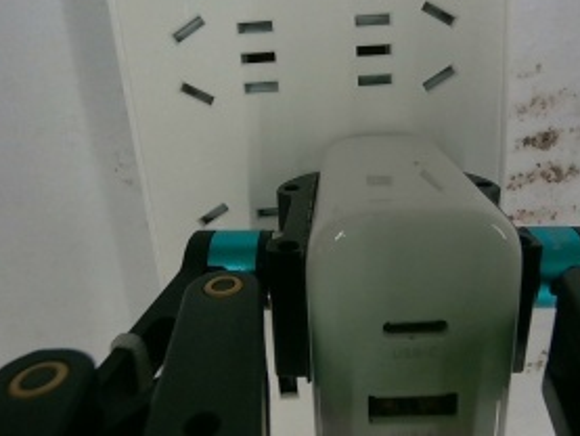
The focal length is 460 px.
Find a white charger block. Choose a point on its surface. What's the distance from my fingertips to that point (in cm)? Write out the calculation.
Where the fingertips would meet: pixel (372, 210), depth ≈ 11.2 cm
White charger block: pixel (413, 290), depth ≈ 6.3 cm
Ahead = object depth - fingertip depth = 6.3 - 11.2 = -4.9 cm
Right of the fingertips ≈ 0.2 cm
Down from the fingertips ≈ 0.8 cm
Total distance = sqrt(ahead^2 + right^2 + down^2) = sqrt((-4.9)^2 + 0.2^2 + 0.8^2) = 5.0 cm
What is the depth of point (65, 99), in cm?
12.9
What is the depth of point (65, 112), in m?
0.130
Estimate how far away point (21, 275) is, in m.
0.143
